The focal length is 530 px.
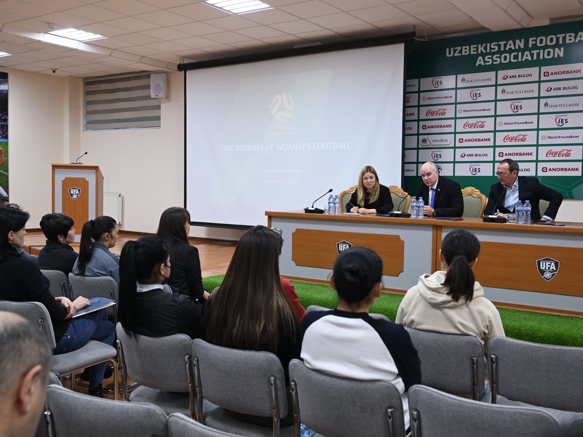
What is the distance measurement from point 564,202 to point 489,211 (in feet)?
6.19

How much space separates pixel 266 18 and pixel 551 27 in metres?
3.32

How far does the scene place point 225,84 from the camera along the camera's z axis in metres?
8.45

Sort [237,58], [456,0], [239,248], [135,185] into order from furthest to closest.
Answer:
1. [135,185]
2. [237,58]
3. [456,0]
4. [239,248]

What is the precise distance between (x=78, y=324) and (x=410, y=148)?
5223mm

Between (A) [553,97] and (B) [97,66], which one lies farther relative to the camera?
(B) [97,66]

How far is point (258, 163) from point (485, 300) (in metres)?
6.28

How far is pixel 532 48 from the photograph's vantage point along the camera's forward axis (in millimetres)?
6119

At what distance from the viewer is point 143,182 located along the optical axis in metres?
10.2

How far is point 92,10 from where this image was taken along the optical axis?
20.9ft

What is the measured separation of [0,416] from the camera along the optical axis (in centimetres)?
80

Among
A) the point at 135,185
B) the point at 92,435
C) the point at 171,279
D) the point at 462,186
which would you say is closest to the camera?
the point at 92,435

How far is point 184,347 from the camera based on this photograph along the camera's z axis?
2140 mm

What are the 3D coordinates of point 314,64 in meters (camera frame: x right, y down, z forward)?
(0.33, -2.17, 7.44)

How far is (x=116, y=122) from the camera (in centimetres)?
1042

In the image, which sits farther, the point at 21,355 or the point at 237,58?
the point at 237,58

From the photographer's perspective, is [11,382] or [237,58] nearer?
[11,382]

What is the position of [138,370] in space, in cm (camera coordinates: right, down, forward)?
(-65, 64, 224)

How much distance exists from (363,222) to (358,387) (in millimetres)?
2700

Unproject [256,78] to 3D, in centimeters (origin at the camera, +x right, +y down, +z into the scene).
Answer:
(-54, -215, 811)

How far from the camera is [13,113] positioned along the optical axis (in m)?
9.88

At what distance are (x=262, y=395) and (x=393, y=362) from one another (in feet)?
1.68

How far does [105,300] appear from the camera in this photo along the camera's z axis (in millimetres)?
3026
